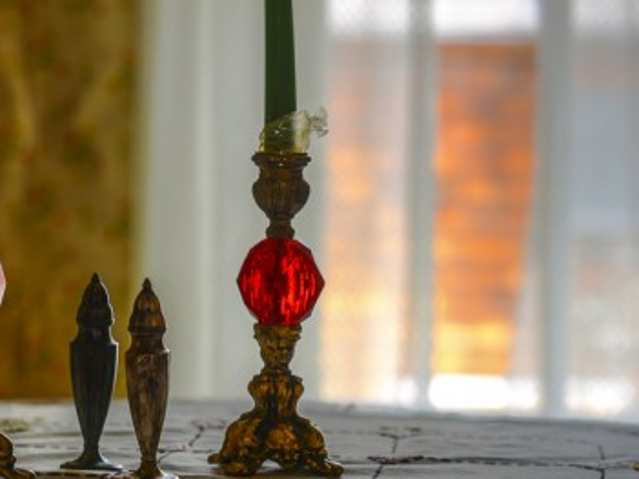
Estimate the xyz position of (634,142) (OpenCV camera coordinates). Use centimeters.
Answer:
(72, -22, 346)

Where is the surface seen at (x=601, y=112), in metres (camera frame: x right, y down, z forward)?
(0.65, -0.29, 3.48)

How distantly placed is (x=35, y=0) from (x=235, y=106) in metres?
0.53

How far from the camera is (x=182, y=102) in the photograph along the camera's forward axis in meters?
3.50

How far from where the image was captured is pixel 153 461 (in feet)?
3.86

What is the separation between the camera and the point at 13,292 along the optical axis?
350 cm

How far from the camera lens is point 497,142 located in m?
3.61

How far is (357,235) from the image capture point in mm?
3499

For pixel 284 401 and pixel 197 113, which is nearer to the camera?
pixel 284 401

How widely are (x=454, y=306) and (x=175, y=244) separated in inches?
26.8

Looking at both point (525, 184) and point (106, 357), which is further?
point (525, 184)

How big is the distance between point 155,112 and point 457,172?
2.40 ft

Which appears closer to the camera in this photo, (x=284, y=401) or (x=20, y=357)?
(x=284, y=401)

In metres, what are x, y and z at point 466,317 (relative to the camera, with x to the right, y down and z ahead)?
(0.35, 0.19, 3.58)

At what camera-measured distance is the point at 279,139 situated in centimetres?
124

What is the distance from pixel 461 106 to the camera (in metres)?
3.59

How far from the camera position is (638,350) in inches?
136

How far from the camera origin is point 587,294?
347 centimetres

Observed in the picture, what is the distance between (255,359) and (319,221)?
355 millimetres

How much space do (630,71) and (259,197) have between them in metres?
2.36

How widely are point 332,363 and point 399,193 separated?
1.40ft
